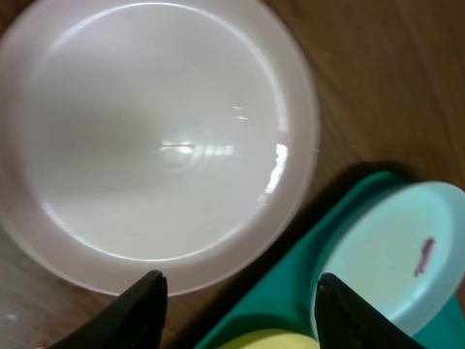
[request] How far should the hand move laterally to line up with the white plate at (146, 132)?
[A] right 5.4 cm [B] left 5.4 cm
[reply] [B]
[request] After going 5.1 cm forward, am I still short of the white plate at (146, 132)?
[A] No [B] Yes
[reply] [B]
[request] To get the white plate at (146, 132) straight ahead of the gripper, up or down in its camera view?
[A] down [B] up
[reply] [B]
